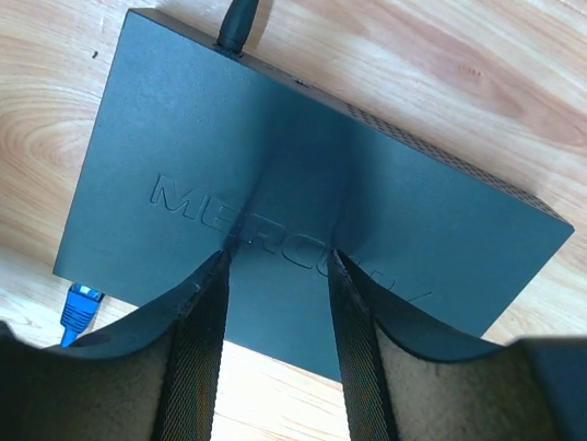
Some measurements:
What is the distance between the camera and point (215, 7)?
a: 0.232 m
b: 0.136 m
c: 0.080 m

b

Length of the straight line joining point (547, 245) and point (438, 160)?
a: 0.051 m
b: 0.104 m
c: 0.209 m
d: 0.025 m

a

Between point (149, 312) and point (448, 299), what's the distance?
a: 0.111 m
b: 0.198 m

a

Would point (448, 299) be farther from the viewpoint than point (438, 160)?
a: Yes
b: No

a

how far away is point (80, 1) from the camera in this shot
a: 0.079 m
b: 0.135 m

b

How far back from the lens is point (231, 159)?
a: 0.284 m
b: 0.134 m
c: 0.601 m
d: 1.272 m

b

